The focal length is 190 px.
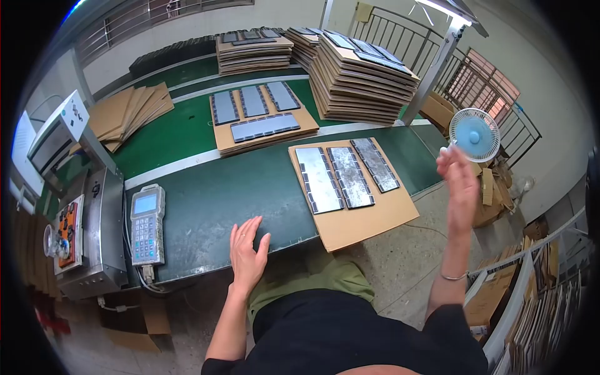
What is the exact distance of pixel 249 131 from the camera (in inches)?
20.19

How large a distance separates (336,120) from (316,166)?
263mm

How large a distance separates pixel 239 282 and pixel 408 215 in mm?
465

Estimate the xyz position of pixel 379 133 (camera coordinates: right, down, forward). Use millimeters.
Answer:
(280, -229, 658)

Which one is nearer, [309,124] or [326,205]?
[326,205]

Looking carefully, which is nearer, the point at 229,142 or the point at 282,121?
the point at 229,142

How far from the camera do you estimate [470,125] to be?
1.548 ft

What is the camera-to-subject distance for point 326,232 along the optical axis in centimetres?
43.8

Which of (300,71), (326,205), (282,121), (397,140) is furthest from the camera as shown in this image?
(300,71)

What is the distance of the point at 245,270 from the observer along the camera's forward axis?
33.8cm

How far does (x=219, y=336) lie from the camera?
0.955 ft

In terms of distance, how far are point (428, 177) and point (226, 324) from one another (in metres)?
0.768

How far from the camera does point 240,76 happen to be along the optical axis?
2.422 ft

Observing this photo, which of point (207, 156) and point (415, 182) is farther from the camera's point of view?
point (415, 182)

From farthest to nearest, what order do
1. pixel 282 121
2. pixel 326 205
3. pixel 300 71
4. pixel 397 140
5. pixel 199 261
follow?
pixel 300 71
pixel 397 140
pixel 282 121
pixel 326 205
pixel 199 261

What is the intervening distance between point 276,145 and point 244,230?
266mm

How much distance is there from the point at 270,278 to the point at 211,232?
0.221 metres

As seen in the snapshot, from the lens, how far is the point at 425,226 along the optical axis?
1.360 metres

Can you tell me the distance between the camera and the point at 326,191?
48.2cm

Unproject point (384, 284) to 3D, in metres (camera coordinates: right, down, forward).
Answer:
(0.523, 0.584, 1.092)

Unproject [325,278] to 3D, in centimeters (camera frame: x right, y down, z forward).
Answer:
(5.9, 23.4, 50.6)

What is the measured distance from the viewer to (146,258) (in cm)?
30.9

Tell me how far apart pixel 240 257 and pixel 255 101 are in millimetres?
500
